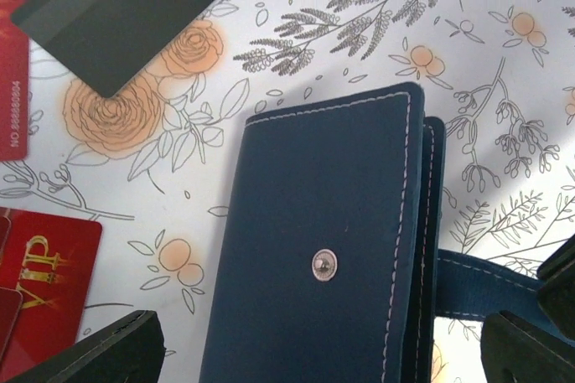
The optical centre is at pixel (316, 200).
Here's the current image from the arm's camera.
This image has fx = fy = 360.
> Find x, y, z, in cm, such that the black card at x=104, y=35 is at the fingertip point plus (x, y, z) along the camera axes x right, y down, z forward.
(-9.1, -10.3, 5.5)
